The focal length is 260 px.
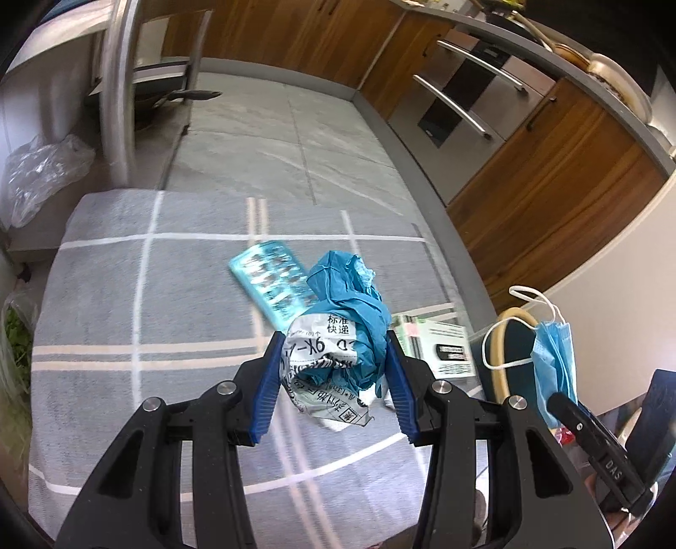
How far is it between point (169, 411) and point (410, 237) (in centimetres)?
38.9

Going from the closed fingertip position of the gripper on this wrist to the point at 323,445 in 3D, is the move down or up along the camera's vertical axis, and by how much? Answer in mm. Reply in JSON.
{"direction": "down", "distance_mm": 111}

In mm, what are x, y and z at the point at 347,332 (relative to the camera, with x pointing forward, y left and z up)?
(98, -5, -21)

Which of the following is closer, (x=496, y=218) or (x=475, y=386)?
(x=475, y=386)

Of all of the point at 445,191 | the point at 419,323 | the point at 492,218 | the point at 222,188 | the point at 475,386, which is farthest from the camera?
the point at 445,191

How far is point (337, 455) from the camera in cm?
19.0

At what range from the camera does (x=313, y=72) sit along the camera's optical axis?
45.05 inches

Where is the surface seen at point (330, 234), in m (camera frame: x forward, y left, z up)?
(0.328, 0.006, 0.055)

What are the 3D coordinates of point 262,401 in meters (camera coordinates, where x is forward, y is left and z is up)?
(0.074, 0.023, -0.040)

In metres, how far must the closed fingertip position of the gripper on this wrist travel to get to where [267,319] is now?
0.123

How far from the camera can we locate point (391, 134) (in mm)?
1066

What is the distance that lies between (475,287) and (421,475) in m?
0.632

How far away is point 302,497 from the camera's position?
15.6 cm

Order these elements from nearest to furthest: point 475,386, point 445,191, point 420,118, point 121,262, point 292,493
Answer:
1. point 292,493
2. point 121,262
3. point 475,386
4. point 445,191
5. point 420,118

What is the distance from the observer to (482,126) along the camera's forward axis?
0.632m

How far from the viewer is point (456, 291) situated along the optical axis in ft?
2.520

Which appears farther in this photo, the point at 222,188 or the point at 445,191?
the point at 445,191

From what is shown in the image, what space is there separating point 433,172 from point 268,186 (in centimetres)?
59.1

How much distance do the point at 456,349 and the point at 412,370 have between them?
23.4 cm

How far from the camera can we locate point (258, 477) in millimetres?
154

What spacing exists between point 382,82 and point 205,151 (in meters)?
1.025

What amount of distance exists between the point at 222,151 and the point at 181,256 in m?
0.602

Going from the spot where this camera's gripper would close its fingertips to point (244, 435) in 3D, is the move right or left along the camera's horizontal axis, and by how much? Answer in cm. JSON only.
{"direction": "left", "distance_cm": 2.5}

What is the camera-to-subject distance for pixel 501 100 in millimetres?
543

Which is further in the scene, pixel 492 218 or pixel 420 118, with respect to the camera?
pixel 420 118

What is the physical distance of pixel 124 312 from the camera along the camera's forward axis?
0.569ft

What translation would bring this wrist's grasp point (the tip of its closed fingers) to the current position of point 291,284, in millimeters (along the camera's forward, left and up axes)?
(129, 43, 28)
